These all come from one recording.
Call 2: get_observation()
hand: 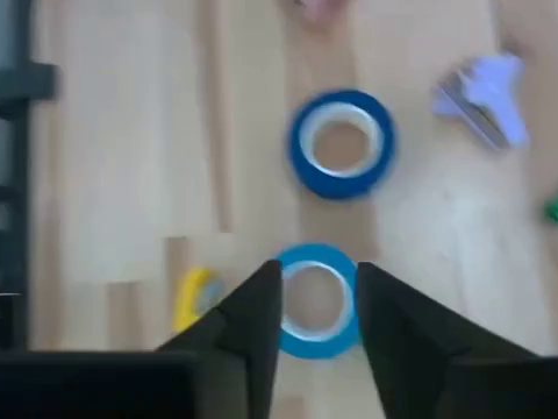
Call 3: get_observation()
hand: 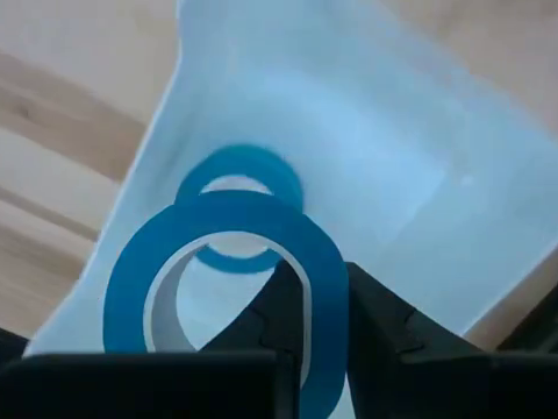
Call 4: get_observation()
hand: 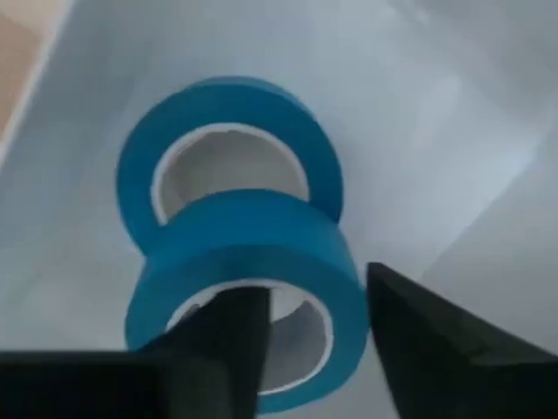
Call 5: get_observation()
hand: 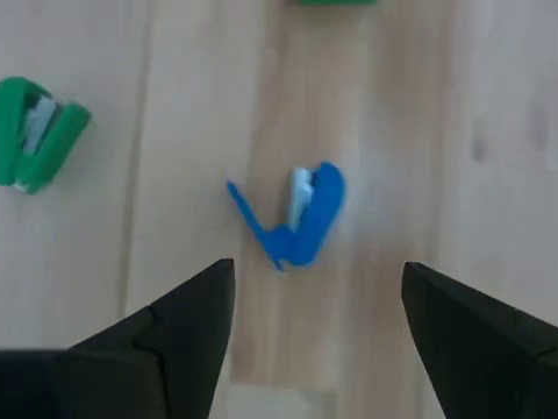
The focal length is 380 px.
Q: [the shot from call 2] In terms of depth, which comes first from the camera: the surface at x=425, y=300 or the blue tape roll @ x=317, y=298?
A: The surface at x=425, y=300
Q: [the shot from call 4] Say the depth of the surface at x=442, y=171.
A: 131 millimeters
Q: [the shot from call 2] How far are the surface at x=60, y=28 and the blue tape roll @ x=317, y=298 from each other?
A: 273 millimeters
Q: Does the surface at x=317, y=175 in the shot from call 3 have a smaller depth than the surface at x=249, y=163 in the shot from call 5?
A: No
